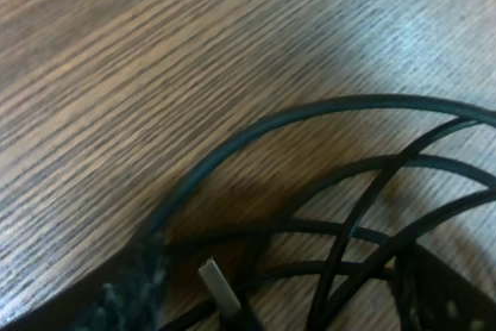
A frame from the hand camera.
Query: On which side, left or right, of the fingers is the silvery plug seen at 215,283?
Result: left
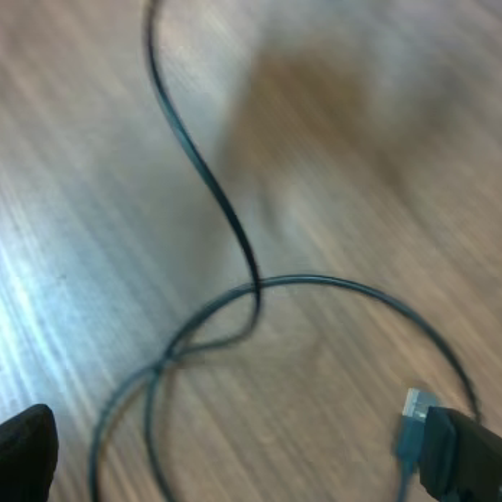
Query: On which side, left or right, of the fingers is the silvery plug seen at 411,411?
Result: right
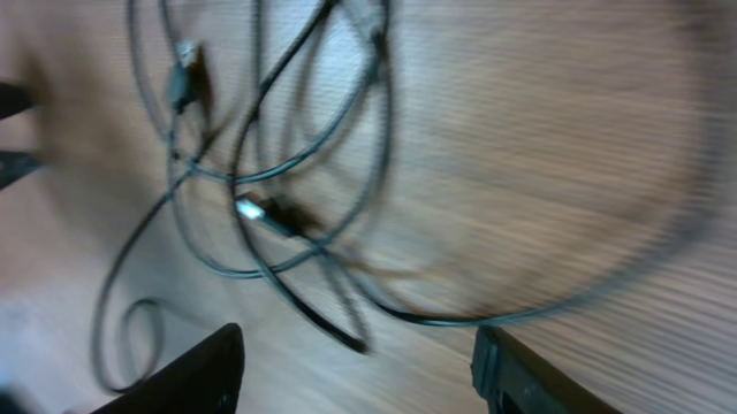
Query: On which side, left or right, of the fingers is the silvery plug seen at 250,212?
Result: left
